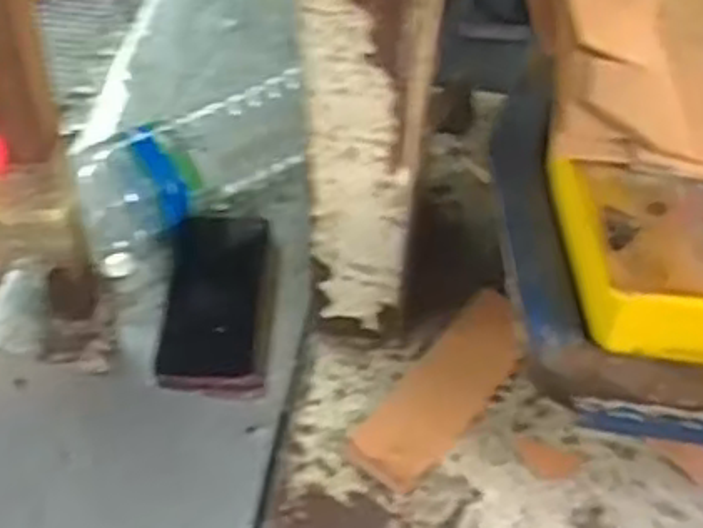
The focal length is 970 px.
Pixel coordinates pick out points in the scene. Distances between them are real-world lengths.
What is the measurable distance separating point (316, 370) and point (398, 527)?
13.7cm

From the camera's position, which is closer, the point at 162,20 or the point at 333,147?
the point at 333,147

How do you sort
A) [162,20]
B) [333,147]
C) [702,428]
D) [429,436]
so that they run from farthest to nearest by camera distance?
[162,20], [429,436], [333,147], [702,428]

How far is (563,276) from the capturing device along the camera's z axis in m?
0.566

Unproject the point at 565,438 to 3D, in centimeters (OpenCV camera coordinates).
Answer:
(14.5, 11.8, 65.6)

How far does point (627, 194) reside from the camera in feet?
1.786

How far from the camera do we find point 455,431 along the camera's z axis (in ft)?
2.164

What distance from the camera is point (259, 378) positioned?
70.3 cm

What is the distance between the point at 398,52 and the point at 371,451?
0.265 metres

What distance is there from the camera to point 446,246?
0.796 metres

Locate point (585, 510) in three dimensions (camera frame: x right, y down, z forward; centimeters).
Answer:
(15.0, 15.8, 62.1)

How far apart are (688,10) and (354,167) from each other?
0.248 m

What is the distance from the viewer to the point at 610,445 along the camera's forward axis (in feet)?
2.137

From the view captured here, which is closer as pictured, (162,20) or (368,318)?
(368,318)

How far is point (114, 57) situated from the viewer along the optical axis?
0.998 m

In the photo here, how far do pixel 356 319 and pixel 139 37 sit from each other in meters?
0.463

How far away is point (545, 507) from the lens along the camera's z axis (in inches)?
24.48

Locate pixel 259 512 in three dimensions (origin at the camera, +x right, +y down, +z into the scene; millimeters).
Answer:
(-59, 160, 622)

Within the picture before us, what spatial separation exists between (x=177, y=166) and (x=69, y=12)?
43.2 centimetres

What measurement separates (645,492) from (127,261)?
1.420ft

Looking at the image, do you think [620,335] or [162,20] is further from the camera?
[162,20]

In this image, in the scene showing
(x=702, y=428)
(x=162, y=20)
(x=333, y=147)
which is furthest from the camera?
(x=162, y=20)

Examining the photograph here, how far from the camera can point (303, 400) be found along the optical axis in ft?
2.238
